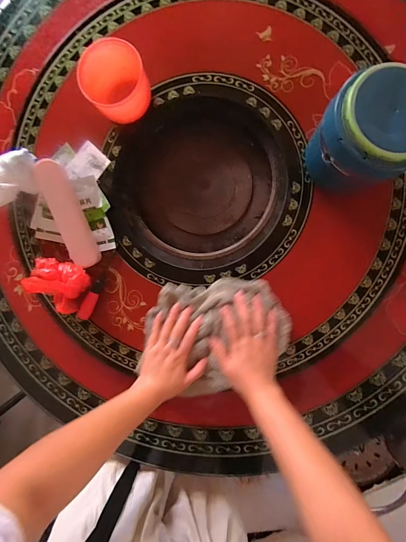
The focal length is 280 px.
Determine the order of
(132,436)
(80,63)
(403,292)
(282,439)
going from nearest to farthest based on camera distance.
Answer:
(282,439)
(80,63)
(403,292)
(132,436)

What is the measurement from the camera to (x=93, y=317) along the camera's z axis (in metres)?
0.541

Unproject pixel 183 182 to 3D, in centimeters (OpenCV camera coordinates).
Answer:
(-4.0, -18.4, 58.3)

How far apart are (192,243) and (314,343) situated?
0.300m

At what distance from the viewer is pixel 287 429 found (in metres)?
0.393

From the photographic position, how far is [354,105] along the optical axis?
34.1 centimetres

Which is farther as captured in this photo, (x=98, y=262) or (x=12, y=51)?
(x=12, y=51)

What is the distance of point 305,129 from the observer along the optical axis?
0.496 meters

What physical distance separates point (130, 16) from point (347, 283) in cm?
64.2

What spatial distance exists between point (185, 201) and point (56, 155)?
0.860 ft

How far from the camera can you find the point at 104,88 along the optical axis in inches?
20.25

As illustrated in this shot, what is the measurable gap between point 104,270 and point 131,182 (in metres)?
0.184

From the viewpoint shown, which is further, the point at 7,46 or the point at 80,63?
the point at 7,46

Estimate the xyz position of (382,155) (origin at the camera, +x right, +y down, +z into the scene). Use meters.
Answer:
(0.220, -0.141, 0.343)

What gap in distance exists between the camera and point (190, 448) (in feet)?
1.851

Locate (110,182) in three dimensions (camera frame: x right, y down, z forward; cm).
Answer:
(-18.0, -17.2, 54.3)

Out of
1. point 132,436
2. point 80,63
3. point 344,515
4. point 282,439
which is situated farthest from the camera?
point 132,436

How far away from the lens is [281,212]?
508mm

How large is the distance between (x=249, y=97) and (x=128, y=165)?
259mm

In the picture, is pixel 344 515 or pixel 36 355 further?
pixel 36 355

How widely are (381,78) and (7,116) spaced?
2.265 ft

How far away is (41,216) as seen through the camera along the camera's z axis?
0.541 m

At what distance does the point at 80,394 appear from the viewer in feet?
1.931
